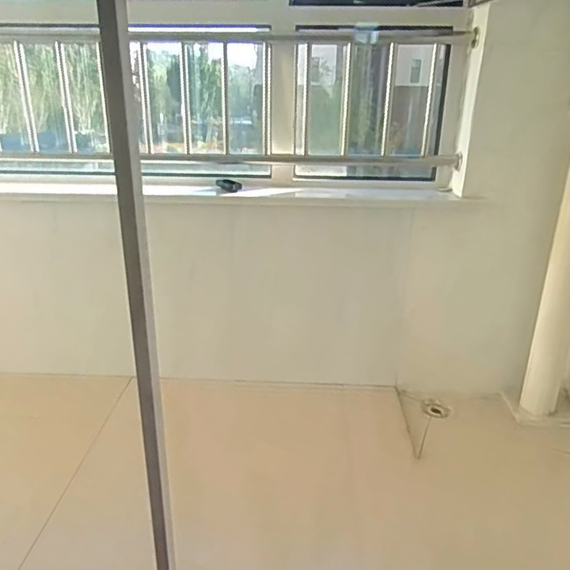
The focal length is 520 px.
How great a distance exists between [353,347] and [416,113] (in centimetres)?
85.0

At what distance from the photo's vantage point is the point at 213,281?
5.998ft

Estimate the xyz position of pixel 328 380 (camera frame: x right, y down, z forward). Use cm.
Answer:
(16.8, 36.4, 197.3)

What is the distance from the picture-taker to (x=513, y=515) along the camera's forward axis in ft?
4.790

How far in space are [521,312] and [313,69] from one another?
3.468 feet

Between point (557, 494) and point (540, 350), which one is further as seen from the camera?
point (540, 350)

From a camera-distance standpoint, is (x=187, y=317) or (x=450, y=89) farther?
(x=187, y=317)

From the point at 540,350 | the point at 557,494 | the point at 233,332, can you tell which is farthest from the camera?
the point at 233,332

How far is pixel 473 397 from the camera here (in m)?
1.850

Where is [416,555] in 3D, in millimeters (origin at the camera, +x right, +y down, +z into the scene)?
(340, 697, 1333)

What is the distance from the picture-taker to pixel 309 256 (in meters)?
1.876

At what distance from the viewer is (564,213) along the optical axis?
1.539m

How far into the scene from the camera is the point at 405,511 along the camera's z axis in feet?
4.689

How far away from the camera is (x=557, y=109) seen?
1484 millimetres

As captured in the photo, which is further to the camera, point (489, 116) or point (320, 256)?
point (320, 256)

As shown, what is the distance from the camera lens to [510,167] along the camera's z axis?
159.9cm

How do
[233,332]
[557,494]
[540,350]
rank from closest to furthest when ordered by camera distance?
[557,494] → [540,350] → [233,332]

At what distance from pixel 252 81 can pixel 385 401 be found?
45.88 inches

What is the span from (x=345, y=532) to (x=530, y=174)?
1.185m

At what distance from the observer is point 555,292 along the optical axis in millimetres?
1603

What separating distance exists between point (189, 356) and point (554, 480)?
49.73 inches

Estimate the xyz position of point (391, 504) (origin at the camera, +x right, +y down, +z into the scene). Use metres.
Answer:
(0.297, 0.613, 1.443)

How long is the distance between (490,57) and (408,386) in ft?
3.724
